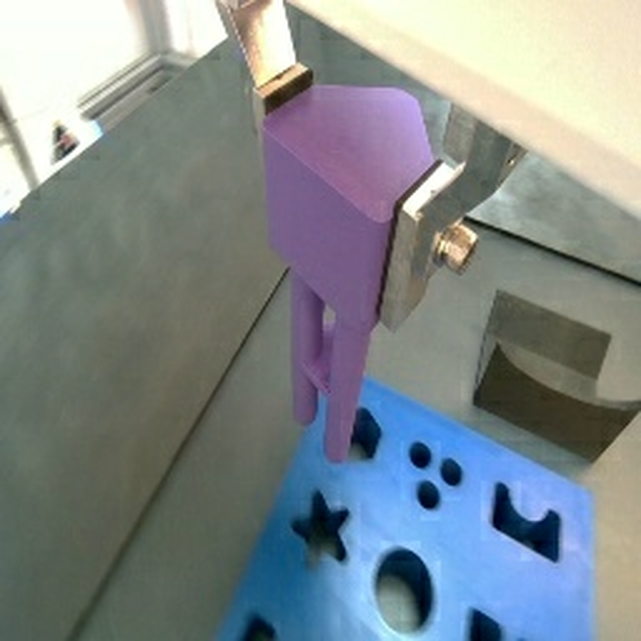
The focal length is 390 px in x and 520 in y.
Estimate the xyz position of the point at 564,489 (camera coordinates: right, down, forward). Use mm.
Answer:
(203, 101, 313)

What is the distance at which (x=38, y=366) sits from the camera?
0.950 ft

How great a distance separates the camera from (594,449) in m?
0.37

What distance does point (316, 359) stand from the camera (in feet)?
0.66

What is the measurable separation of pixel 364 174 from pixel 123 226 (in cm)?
28.5

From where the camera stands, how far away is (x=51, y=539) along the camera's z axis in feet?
0.95

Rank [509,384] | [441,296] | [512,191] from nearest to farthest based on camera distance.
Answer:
1. [509,384]
2. [441,296]
3. [512,191]

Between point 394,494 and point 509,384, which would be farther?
point 509,384

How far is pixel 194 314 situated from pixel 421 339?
0.25 m

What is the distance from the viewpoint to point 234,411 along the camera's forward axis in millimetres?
404

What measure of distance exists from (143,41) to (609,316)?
2.709ft

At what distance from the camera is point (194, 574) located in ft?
1.07

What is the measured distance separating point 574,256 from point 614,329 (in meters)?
0.09

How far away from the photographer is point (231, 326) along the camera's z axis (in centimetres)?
43.5

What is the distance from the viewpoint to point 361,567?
282 mm

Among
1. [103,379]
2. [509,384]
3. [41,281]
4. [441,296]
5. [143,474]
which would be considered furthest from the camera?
[441,296]

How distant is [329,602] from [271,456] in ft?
0.42

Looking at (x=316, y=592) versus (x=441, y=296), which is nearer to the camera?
(x=316, y=592)

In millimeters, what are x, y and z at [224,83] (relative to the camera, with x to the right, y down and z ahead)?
(-99, -200, 435)

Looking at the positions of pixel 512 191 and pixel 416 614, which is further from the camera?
pixel 512 191

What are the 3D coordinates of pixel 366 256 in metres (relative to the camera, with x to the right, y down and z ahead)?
(0.018, -0.016, 0.129)

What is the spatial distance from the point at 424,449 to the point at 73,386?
0.29 metres

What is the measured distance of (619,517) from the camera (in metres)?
0.35
